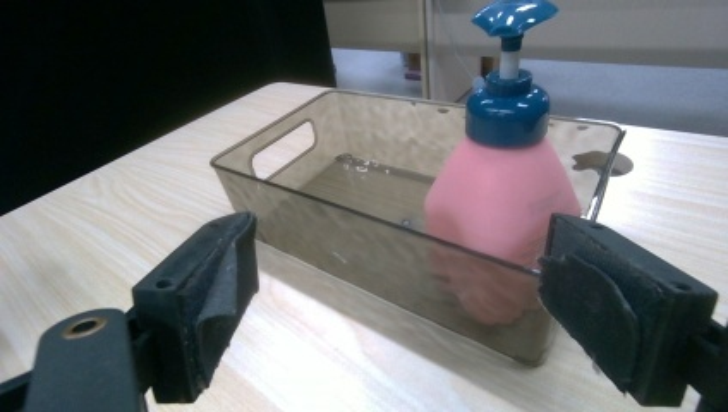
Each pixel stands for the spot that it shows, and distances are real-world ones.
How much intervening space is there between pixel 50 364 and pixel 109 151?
3.860ft

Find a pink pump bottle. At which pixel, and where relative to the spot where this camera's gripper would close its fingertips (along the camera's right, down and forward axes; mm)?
[500, 206], offset (55, -6, 60)

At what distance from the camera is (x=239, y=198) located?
0.295 metres

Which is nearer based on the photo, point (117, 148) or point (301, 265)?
point (301, 265)

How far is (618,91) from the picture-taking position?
1794 mm

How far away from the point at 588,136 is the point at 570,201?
0.099 metres

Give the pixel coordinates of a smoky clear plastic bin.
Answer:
[284, 184]

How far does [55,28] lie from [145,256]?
0.864m

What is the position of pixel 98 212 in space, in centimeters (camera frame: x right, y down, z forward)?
(-29.5, 0.7, 41.3)

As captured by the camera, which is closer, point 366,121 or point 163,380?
point 163,380

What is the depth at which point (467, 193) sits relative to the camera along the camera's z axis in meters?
0.182

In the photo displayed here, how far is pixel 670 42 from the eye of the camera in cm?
116.4

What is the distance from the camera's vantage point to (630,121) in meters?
1.552

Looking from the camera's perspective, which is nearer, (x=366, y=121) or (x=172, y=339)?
(x=172, y=339)

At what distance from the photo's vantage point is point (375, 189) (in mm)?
360

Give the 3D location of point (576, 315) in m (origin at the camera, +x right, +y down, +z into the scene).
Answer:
(0.048, 0.025, 0.085)

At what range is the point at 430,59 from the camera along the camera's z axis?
1.670 meters

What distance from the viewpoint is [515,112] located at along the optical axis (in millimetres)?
162

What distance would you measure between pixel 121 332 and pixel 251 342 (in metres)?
0.203
